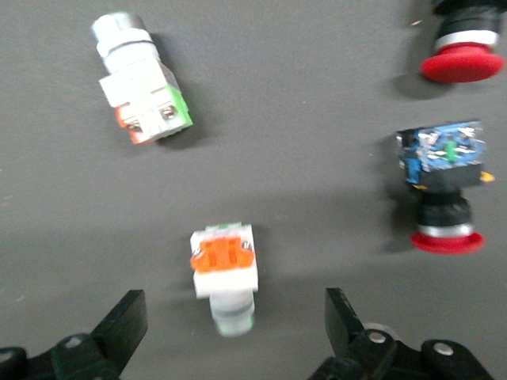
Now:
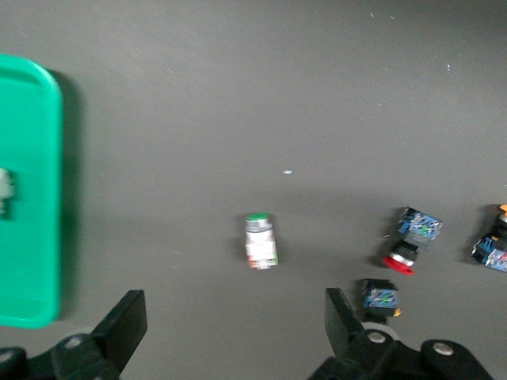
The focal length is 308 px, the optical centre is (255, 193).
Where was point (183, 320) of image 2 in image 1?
[58, 312]
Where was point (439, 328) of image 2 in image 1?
out of view
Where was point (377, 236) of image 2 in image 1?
[396, 28]
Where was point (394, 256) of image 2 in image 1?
[447, 38]
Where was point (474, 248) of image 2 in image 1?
out of view
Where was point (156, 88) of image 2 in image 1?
out of view
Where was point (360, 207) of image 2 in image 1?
out of view
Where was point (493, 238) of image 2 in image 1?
out of view
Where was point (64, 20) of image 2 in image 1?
out of view
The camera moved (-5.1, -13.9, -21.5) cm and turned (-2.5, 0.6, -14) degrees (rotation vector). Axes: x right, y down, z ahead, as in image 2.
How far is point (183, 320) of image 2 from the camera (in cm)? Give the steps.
Same point in image 1: (58, 312)
Lens distortion: small
With the camera's turn undone = (58, 312) rotated by (2.5, -0.6, 14) degrees = (35, 247)
Disparity in x = 35 − 183 = -148 px
Pixels from centre = 35 − 255 = -220 px
Depth = (focal length × move right − pixels from centre × move ahead) / disparity = (308 × (-5.1) − (-220) × (-21.5)) / (-148) = (-1570.8 − 4730) / (-148) = -6300.8 / (-148) = 42.6 cm
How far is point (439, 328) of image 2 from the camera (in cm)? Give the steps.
Same point in image 1: out of view, so can't triangulate
Estimated depth ≈ 42.5 cm
